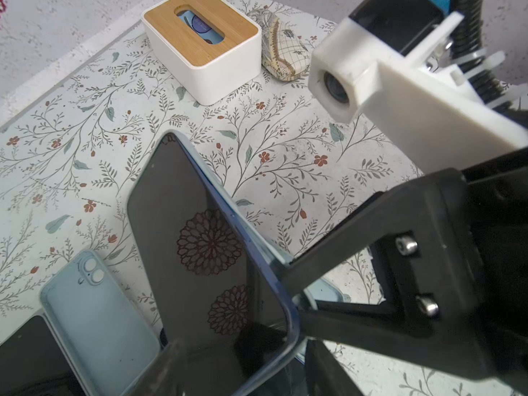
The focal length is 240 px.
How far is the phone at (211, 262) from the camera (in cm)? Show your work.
Physical span: about 15.1 cm
Opposite edges: (168, 133), (253, 389)
Span in the image = sqrt((253 - 168)^2 + (389 - 133)^2) = 270 px
Depth = focal length * physical span / span in the image = 240 * 15.1 / 270 = 13.4 cm
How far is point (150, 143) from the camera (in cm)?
36.2
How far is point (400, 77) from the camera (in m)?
0.094
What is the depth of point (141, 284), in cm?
28.1
